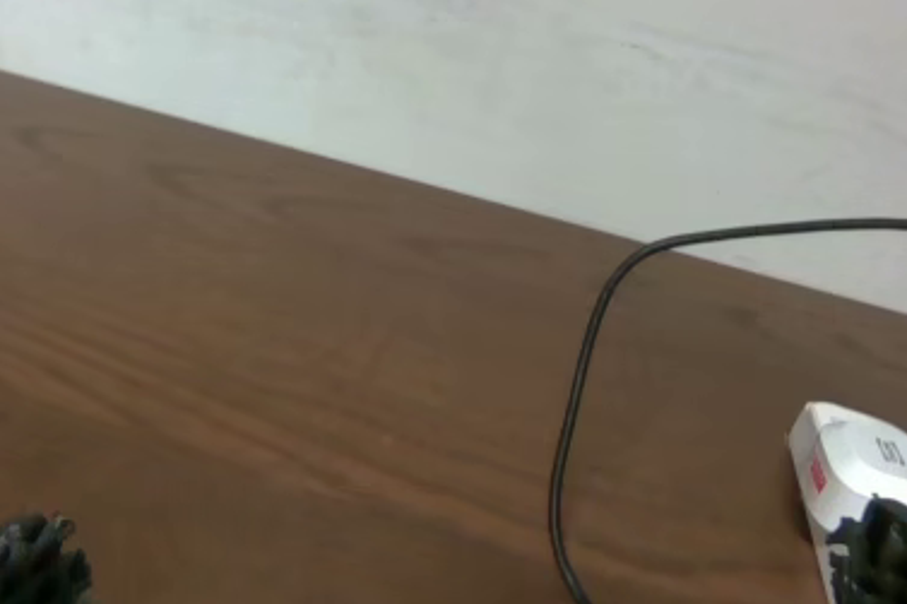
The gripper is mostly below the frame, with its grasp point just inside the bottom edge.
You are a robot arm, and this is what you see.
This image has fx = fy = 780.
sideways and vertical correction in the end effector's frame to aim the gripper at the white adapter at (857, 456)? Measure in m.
0.174 m to the right and 0.125 m down

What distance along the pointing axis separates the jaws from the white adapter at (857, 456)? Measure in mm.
199 mm

